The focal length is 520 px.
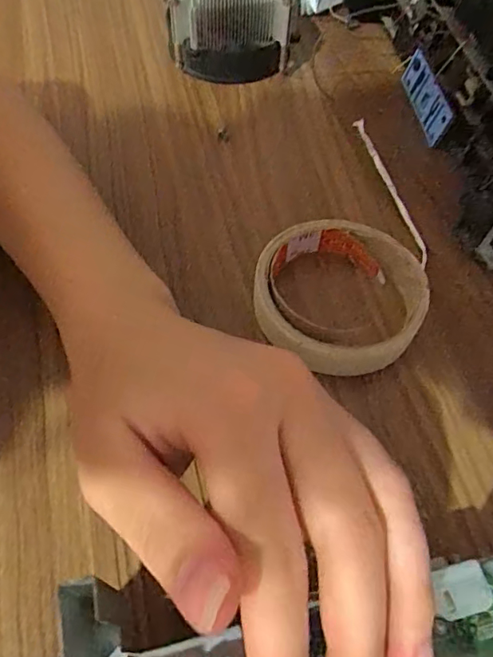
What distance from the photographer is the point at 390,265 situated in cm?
28.6

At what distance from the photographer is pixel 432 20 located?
1.033 feet

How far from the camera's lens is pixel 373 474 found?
0.437 feet

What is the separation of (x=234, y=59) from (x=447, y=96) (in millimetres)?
151

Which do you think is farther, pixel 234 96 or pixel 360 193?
pixel 234 96

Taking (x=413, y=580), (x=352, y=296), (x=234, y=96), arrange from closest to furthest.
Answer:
(x=413, y=580), (x=352, y=296), (x=234, y=96)

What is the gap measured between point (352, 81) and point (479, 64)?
14.5cm

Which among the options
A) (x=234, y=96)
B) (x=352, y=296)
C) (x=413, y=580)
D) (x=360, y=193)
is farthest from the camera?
(x=234, y=96)

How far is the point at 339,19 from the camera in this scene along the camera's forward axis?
436 mm

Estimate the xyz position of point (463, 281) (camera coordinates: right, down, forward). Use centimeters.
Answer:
(12.3, -2.6, 29.3)

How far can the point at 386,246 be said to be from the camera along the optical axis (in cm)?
28.3

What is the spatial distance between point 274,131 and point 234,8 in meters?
0.09

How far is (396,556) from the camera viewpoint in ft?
0.42

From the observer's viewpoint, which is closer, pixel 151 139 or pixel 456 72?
pixel 456 72

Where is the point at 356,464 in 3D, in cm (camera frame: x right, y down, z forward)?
(2.8, 3.5, 13.4)

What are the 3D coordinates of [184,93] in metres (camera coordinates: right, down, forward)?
(-0.045, -0.171, 0.378)

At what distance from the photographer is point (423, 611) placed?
124 mm

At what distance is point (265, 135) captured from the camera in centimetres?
36.4

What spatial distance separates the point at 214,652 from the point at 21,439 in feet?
0.43

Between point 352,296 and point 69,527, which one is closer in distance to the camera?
point 69,527

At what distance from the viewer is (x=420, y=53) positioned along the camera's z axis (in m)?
0.35

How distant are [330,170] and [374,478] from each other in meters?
0.25
